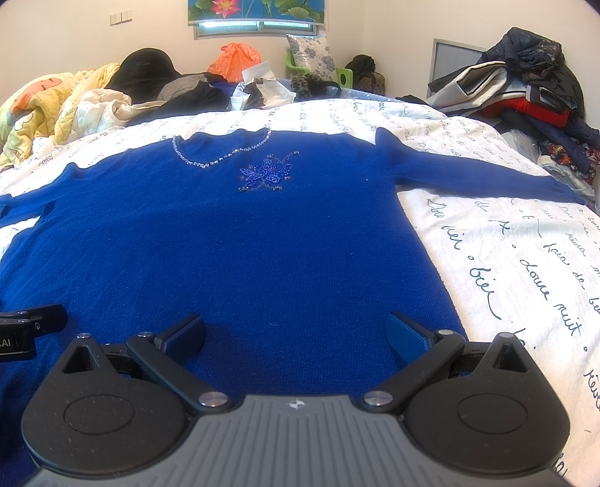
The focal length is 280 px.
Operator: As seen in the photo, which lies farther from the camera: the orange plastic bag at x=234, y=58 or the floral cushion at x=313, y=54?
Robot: The floral cushion.
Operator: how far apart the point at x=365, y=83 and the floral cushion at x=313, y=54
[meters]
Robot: 0.559 m.
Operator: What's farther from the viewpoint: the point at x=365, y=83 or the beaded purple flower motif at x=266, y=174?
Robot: The point at x=365, y=83.
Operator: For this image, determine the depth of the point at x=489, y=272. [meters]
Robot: 0.184 m.
